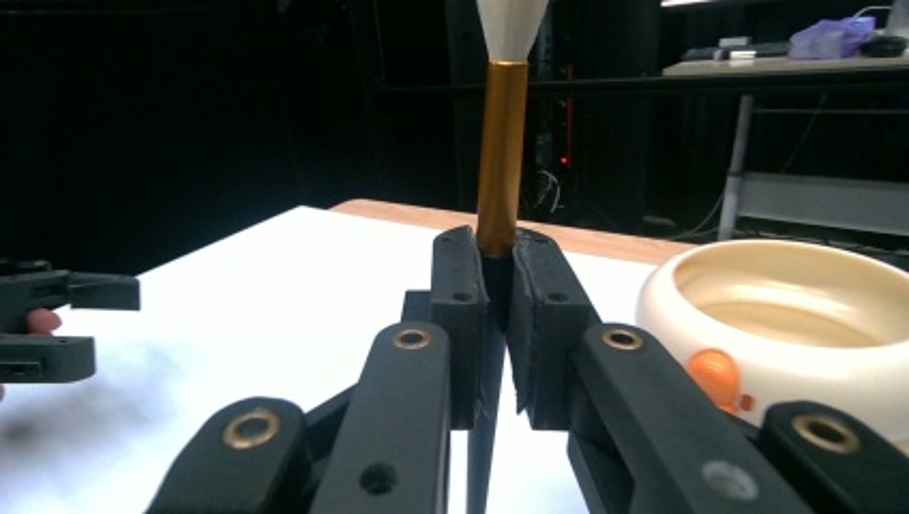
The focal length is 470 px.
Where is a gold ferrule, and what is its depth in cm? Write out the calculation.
Pixel: (507, 73)
Edge pixels: (494, 256), (508, 64)
Size in the image = sqrt((508 - 494)^2 + (256 - 64)^2) = 193 px
Actual size ≈ 3.9 cm
Distance from the camera = focal length * actual size / size in the image = 470 * 3.9 / 193 = 9.5 cm
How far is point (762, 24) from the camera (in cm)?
128.6
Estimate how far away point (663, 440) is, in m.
0.05
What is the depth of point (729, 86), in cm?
91.7
